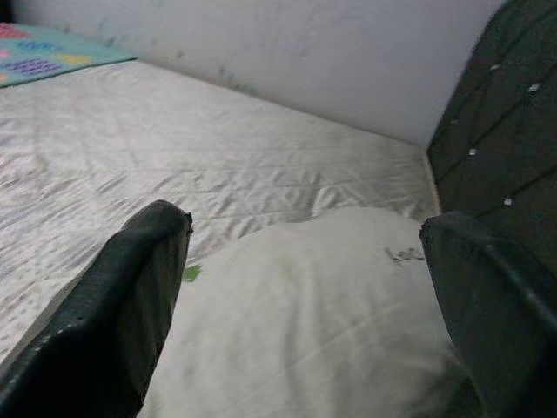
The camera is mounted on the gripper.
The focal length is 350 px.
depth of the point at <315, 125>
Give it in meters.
1.266 meters
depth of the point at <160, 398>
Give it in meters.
0.286 meters
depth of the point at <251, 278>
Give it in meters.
0.388 meters
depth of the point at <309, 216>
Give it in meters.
0.798 meters
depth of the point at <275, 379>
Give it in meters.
0.301 meters
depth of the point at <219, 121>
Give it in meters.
1.129 meters
